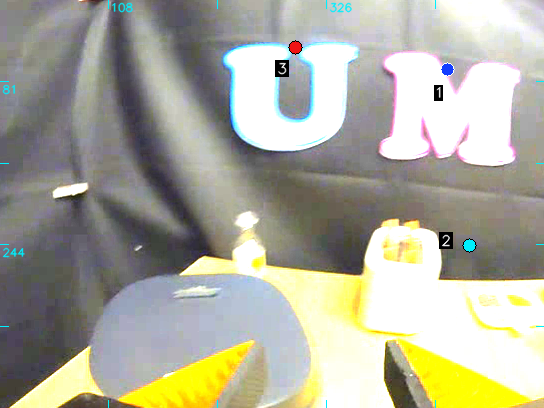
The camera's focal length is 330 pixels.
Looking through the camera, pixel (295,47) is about 74.3 cm away.
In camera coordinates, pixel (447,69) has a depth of 65.6 cm.
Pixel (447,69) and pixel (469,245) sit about 53.4 cm from each other.
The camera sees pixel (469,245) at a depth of 73.1 cm.
